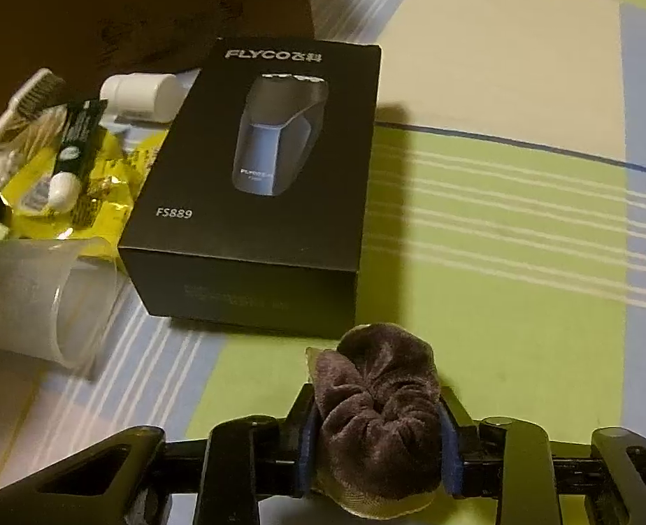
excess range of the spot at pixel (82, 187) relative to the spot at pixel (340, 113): 0.04 m
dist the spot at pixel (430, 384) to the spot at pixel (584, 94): 0.21 m
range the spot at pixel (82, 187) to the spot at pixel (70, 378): 0.09 m
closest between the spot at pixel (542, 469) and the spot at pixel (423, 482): the spot at pixel (542, 469)
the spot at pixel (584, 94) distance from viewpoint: 0.24 m
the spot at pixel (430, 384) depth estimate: 0.12 m
